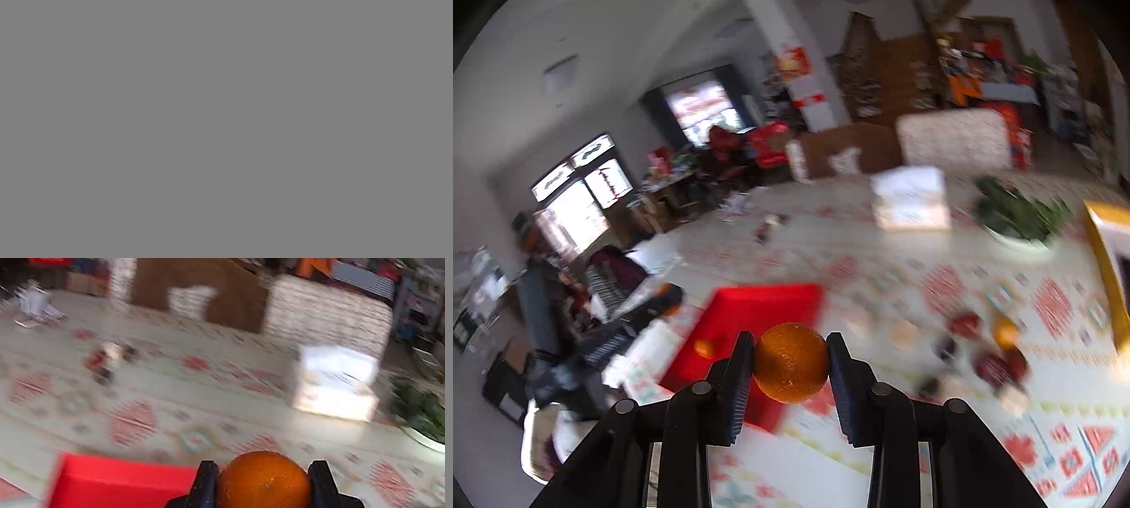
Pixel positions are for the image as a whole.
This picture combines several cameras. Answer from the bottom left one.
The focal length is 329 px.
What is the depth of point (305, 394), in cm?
52.5
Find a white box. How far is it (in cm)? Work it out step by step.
Location: (332, 380)
Endpoints: (330, 416), (343, 346)
Apparent size = √((343 - 330)² + (416 - 346)²) = 71 px
Real size ≈ 12.0 cm
Depth = focal length · real size / apparent size = 329 · 12.0 / 71 = 55.6 cm
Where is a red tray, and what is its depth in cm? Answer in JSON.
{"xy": [116, 500], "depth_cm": 30.2}
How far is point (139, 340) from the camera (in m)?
0.63
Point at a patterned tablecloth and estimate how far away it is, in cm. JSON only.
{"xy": [138, 420], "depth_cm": 42.5}
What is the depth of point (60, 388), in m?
0.43
